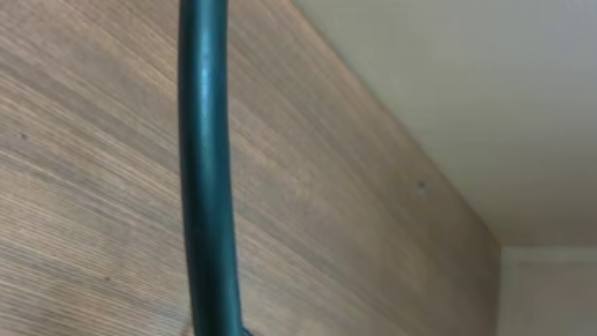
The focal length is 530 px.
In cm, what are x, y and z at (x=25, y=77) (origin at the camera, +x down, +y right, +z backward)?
(-5.5, -16.2, -29.9)

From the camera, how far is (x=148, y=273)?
1.160 feet

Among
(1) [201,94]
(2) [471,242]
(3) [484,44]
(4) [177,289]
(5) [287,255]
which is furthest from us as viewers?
(2) [471,242]

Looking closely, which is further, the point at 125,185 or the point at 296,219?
the point at 296,219

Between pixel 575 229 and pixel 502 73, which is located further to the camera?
pixel 575 229

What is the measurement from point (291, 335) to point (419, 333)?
278 mm

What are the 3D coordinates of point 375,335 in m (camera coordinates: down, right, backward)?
(0.190, 0.086, -0.599)

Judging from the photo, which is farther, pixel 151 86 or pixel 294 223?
pixel 294 223

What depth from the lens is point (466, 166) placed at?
2.554ft

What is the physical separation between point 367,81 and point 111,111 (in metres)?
0.366

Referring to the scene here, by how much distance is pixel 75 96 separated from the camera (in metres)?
0.325

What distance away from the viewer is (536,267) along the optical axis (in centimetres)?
96.3

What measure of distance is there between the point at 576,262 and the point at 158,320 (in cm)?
80.8

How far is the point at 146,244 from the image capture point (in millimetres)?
356

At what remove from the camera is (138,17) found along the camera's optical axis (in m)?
0.376

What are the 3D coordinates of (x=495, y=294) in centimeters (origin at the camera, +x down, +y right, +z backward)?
(22.2, 33.9, -94.7)

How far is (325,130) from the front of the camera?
55.9cm

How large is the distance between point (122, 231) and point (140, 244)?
1.8 centimetres

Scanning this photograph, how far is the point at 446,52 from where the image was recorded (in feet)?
1.899

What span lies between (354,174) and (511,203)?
1.209 feet

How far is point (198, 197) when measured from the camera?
6.8 centimetres

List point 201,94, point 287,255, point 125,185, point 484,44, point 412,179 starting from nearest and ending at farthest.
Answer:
1. point 201,94
2. point 125,185
3. point 287,255
4. point 484,44
5. point 412,179

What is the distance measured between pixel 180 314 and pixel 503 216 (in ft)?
2.201
